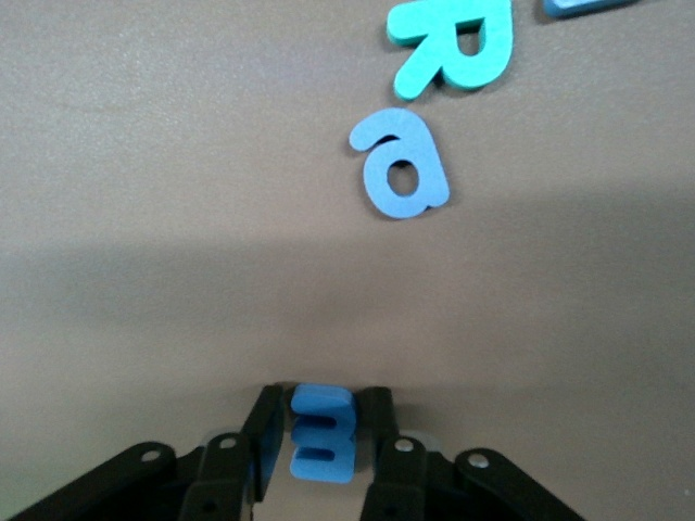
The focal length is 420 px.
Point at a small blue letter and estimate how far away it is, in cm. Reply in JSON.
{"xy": [411, 145], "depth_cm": 12.5}
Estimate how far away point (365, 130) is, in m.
0.126
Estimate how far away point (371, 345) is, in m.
0.150
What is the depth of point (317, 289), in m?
0.147
